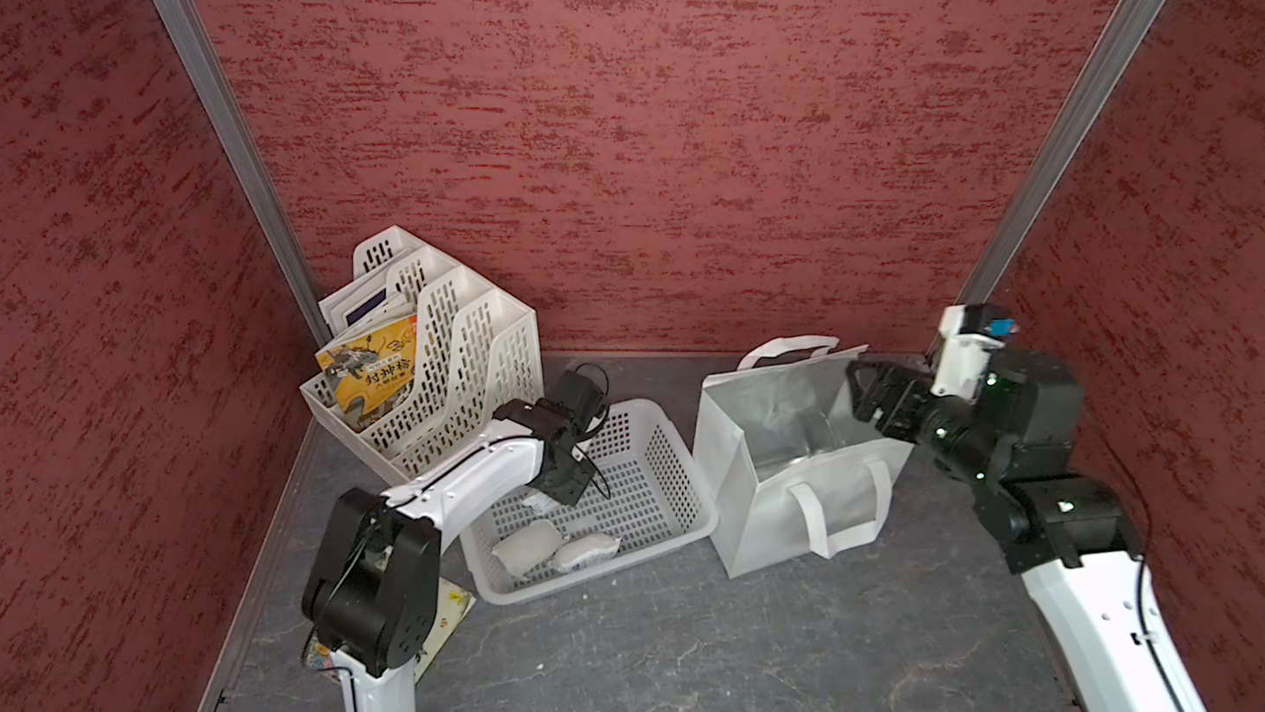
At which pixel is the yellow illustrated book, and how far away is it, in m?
(367, 373), 0.980 m
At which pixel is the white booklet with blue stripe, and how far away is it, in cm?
(371, 307), 96.4 cm
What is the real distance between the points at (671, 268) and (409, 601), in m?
0.787
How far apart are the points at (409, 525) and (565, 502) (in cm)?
34.2
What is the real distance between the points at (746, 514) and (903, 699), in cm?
33.8
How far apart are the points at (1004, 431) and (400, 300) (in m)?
0.833
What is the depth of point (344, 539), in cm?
50.3
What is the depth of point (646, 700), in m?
0.837
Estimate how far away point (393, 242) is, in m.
1.046
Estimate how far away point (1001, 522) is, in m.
0.479
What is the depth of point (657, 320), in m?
1.208
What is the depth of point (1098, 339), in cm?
87.2
